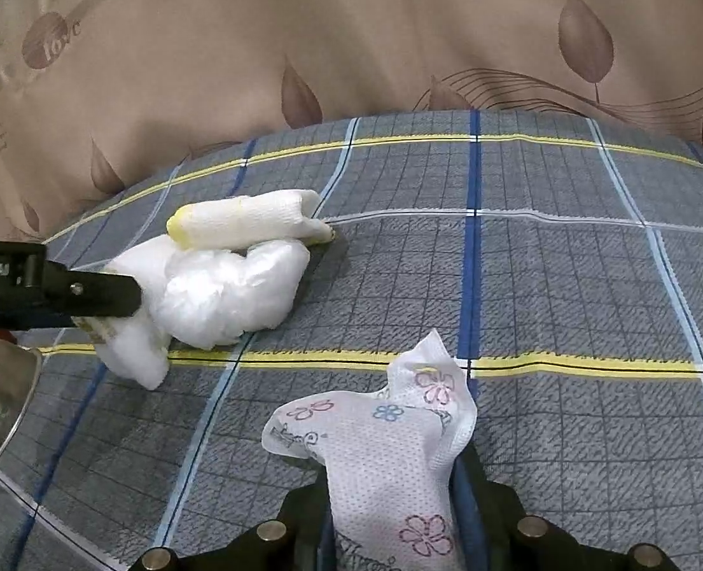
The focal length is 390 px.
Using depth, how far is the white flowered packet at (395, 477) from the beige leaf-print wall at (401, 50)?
0.334 meters
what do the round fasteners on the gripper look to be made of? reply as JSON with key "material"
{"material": "metal"}
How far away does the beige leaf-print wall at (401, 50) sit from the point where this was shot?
0.300 meters
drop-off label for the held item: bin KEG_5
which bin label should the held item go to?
It should go to bin KEG_5.
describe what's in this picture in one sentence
A black gripper holds a white flower-printed item over a grey plaid cloth, with some crumpled white items to the left and a beige leaf-print backdrop behind.
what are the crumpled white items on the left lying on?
the plaid cloth
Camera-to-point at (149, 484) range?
0.136 meters
